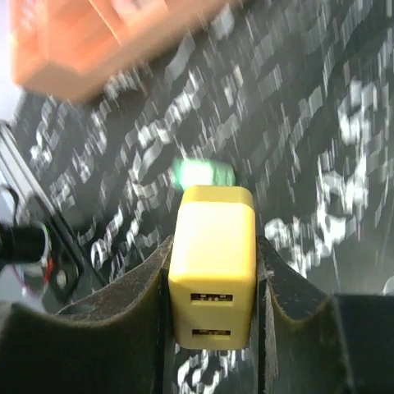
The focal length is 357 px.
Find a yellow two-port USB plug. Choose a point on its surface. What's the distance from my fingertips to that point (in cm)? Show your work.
Where the fingertips would meet: at (217, 242), depth ~ 14.9 cm
Yellow two-port USB plug: at (212, 247), depth ~ 10.9 cm
Forward = object depth - fingertip depth = 10.9 - 14.9 = -4.0 cm
Right of the fingertips ~ 0.0 cm
Down from the fingertips ~ -0.3 cm
Distance = sqrt(forward**2 + right**2 + down**2) = sqrt((-4.0)**2 + 0.0**2 + (-0.3)**2) = 4.0 cm
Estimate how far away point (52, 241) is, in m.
0.530
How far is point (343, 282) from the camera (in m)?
0.282
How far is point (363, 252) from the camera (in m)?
0.275
